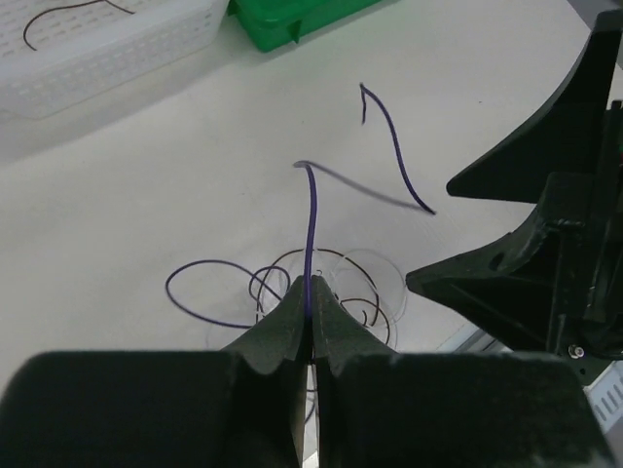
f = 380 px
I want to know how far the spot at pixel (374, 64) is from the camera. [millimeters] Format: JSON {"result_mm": 417}
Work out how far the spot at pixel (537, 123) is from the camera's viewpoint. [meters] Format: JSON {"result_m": 0.184}
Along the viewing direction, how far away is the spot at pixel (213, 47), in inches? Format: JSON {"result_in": 15.4}
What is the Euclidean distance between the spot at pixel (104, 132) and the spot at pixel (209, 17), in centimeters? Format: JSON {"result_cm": 14.2}
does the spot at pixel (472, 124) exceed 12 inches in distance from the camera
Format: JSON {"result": true}
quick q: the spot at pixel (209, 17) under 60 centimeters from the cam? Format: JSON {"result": true}
